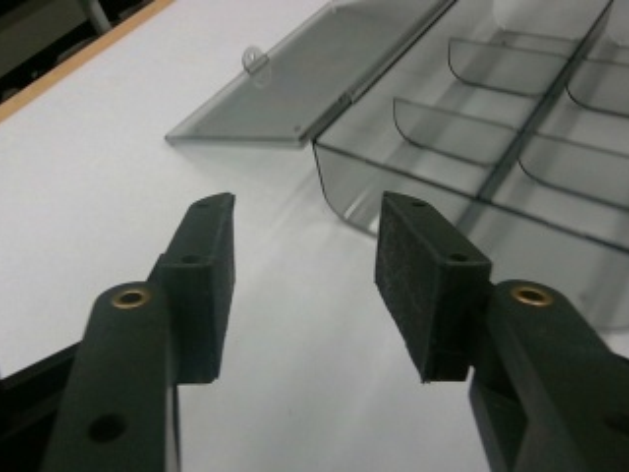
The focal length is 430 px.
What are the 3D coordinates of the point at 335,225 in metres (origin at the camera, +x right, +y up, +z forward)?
(0.009, 0.005, 0.202)

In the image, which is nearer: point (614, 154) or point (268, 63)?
point (614, 154)

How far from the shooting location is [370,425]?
145 millimetres

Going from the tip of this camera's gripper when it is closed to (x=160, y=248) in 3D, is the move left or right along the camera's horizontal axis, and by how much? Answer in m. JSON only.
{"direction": "left", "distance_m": 0.073}

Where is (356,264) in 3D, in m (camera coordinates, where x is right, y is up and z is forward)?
(0.018, -0.012, 0.187)

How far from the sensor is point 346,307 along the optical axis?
175mm

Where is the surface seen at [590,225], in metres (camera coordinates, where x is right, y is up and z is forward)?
(0.111, 0.004, 0.181)

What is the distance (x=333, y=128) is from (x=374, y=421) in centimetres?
11.2

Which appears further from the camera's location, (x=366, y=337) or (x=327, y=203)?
(x=327, y=203)

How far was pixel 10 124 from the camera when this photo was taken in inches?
12.33

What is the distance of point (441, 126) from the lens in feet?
0.760

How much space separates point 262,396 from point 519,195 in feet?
0.458

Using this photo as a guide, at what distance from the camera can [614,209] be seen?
0.184 metres

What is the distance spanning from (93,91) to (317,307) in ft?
0.898

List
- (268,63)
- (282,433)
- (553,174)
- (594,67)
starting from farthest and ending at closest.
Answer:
(268,63) > (594,67) > (553,174) > (282,433)

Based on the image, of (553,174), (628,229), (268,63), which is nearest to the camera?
(628,229)

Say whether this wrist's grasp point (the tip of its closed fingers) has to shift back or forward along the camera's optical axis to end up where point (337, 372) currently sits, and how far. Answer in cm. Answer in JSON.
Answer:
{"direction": "forward", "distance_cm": 5.1}

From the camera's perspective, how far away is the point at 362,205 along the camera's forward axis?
203 mm

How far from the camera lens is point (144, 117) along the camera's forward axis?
290 mm

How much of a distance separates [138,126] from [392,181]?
18.0cm

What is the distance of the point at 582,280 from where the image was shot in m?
0.166

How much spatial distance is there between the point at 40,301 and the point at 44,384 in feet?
0.563

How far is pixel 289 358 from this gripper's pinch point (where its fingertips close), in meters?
0.077

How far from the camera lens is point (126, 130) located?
28.2 cm

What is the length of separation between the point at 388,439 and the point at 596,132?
0.572 ft

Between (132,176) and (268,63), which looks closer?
(132,176)

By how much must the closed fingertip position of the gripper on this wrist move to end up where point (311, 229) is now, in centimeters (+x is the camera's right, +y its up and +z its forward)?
(0.3, -0.1, 9.5)
